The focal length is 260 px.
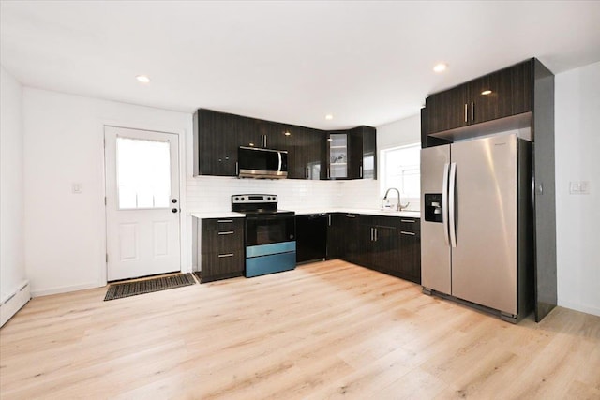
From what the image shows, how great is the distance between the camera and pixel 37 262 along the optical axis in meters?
3.00

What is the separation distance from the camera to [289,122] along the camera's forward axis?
4.32 m

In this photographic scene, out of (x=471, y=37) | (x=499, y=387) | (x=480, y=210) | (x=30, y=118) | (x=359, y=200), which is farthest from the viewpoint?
(x=359, y=200)

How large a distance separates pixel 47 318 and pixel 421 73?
429 cm

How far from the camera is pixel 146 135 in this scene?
11.8 feet

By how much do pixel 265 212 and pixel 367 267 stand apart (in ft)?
5.81

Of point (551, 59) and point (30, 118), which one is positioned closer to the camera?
point (551, 59)

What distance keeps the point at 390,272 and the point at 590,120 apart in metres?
2.57

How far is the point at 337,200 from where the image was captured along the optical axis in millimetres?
5371

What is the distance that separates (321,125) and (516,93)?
8.97 feet

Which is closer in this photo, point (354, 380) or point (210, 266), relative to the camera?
point (354, 380)

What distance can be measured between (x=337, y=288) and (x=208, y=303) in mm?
1494

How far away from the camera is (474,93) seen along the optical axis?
2654 mm

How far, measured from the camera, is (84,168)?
3236 mm

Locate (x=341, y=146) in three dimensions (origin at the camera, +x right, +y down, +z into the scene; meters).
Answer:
(0.77, -0.98, 4.79)

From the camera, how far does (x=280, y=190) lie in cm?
466

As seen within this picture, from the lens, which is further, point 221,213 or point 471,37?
point 221,213

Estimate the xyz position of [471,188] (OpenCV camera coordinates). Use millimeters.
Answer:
(1668, -110, 2539)

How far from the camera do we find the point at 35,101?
2969 millimetres

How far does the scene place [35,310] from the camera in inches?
103

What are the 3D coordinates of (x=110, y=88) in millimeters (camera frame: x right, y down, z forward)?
(-2162, -1270, 2965)

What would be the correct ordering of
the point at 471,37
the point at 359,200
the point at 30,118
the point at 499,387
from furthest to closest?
the point at 359,200 → the point at 30,118 → the point at 471,37 → the point at 499,387

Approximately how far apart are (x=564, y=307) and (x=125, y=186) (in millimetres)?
5228
